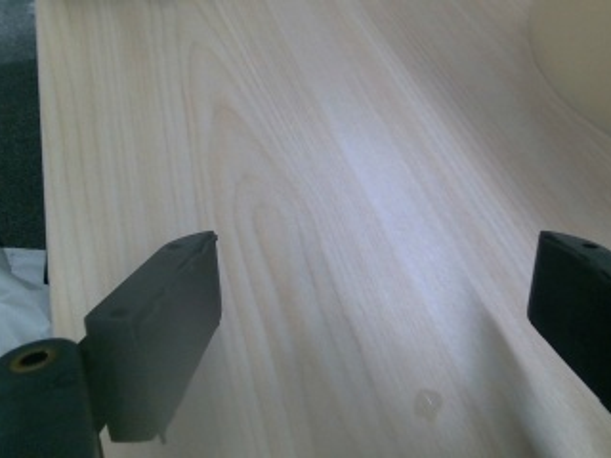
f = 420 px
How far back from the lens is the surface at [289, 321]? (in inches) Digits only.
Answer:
4.9
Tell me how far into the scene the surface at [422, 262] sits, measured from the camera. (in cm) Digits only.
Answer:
12.8
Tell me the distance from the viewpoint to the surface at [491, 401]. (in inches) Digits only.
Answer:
4.2
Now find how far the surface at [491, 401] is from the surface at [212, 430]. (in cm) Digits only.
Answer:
7.6
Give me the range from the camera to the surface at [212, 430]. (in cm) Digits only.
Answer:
11.4
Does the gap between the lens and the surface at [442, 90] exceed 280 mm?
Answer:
No.
